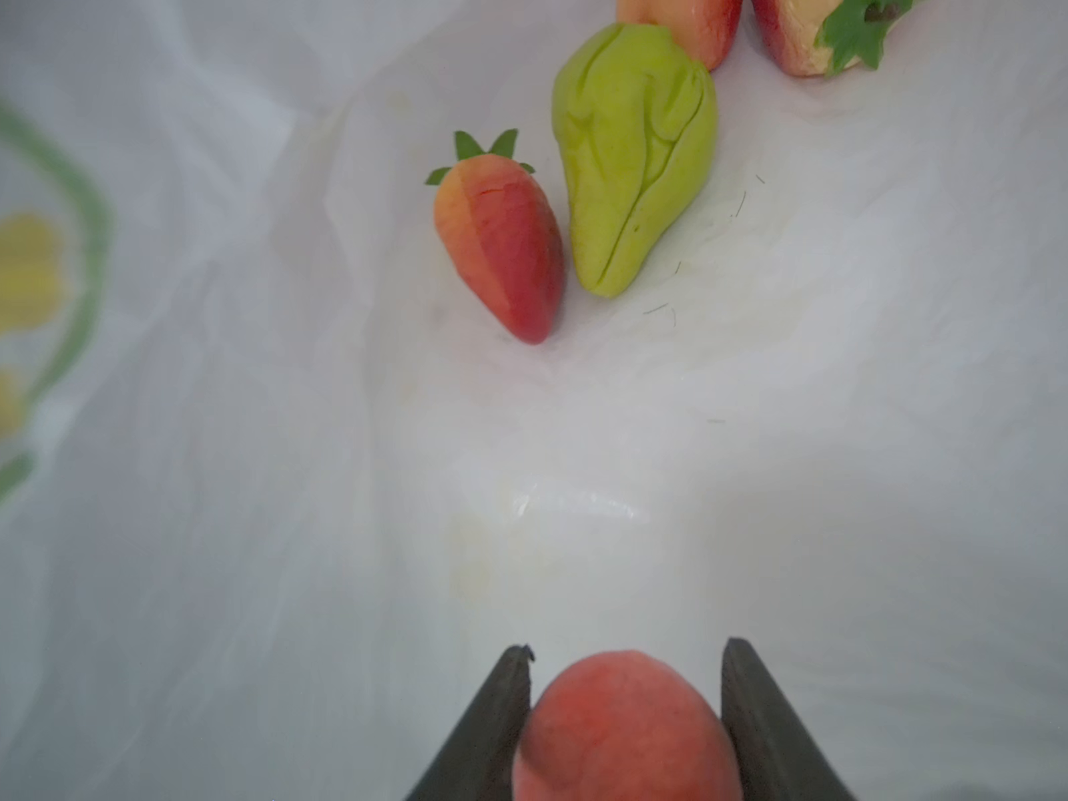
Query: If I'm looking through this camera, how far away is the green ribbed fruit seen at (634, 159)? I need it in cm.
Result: That's 16.8 centimetres.
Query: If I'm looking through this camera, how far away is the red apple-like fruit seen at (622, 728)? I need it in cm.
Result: That's 7.3 centimetres.
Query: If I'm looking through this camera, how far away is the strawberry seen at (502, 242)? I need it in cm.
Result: That's 17.0 centimetres.
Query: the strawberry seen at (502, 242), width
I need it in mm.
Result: roughly 45 millimetres
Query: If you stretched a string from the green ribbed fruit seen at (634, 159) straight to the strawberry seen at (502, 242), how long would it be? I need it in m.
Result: About 0.058 metres apart.
